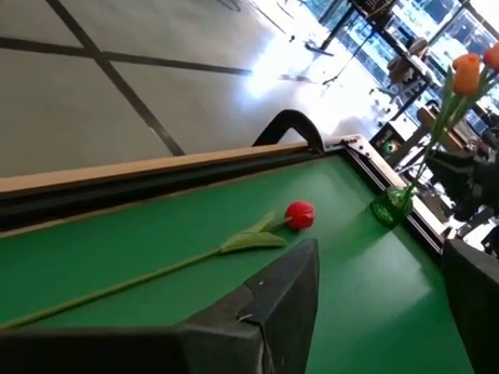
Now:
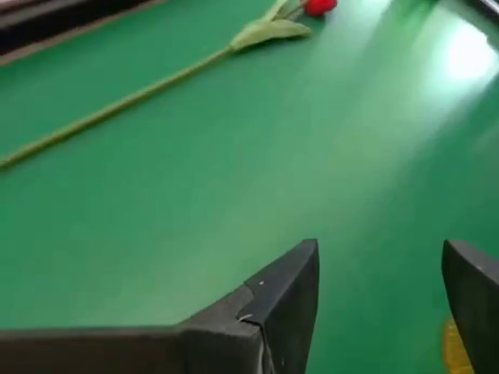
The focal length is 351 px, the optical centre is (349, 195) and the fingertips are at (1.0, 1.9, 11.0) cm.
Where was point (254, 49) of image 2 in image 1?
[238, 252]
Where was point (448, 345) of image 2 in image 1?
out of view
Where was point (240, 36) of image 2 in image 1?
[230, 241]
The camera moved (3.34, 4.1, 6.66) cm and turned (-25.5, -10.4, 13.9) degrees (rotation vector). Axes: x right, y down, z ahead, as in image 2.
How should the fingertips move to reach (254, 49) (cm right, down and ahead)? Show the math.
In image 1: (238, 252)
Lens distortion: small
Corrected for the turn = (238, 252) rotated by (25.5, 10.4, -13.9) degrees = (302, 112)
Disparity in y = 112 - 49 = 63 px
Pixels from centre = 112 - 195 = -83 px
Depth = (focal length * move down - pixels from centre * move ahead) / disparity = (351 * 4.1 - (-83) * 6.66) / 63 = (1439.1 - (-552.78)) / 63 = 1991.88 / 63 = 31.6 cm
Right of the camera ≈ -8.6 cm
Down from the camera ≈ -13.3 cm
Offset = (right, down, depth) - fingertips = (-8.6, -13.3, 31.6) - (1.0, 1.9, 11.0) = (-9.6, -15.2, 20.6) cm
Is that point where the fingertips would close? no
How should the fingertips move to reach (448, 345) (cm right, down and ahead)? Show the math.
In image 1: out of view, so can't triangulate
Depth by eye ≈ 23.3 cm
Right of the camera = (x - centre x) * depth / focal length = (448 - 349) * 23.3 / 351 = 6.6 cm
Down from the camera = (y - centre y) * depth / focal length = (345 - 195) * 23.3 / 351 = 10.0 cm
Offset = (right, down, depth) - fingertips = (6.6, 10.0, 23.3) - (1.0, 1.9, 11.0) = (5.6, 8.1, 12.3) cm
Is that point where the fingertips would close? no
